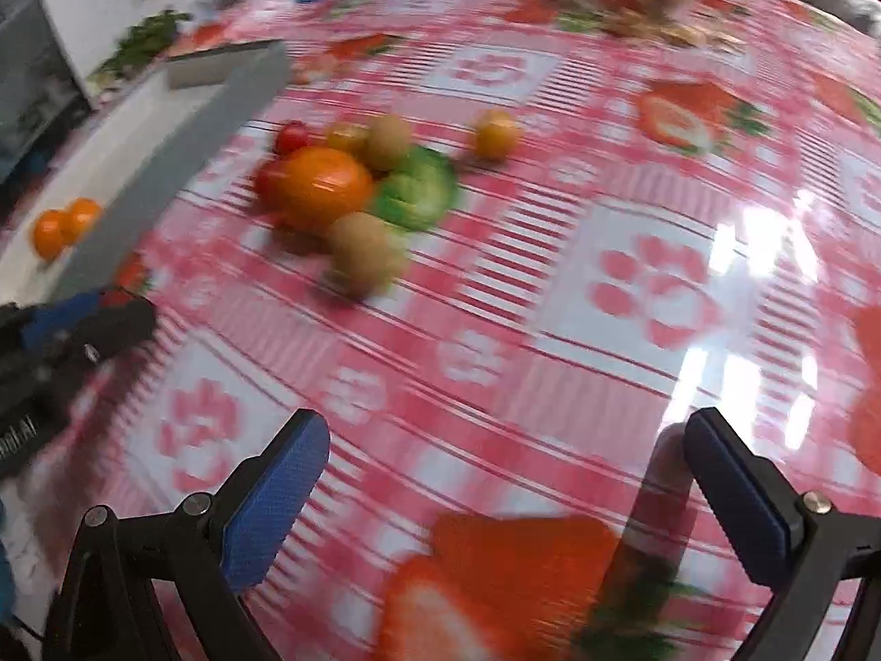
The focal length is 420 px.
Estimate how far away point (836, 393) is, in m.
0.113
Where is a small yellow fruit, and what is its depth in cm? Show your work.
Position in the image: (498, 132)
Opposite edges: (476, 126), (515, 146)
Span in pixels = sqrt((515 - 476)**2 + (146 - 126)**2) = 44 px
Physical span ~ 1.9 cm
Depth = focal length * physical span / span in pixels = 420 * 1.9 / 44 = 18.1 cm
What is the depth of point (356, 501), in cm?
10.9
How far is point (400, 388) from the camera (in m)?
0.129
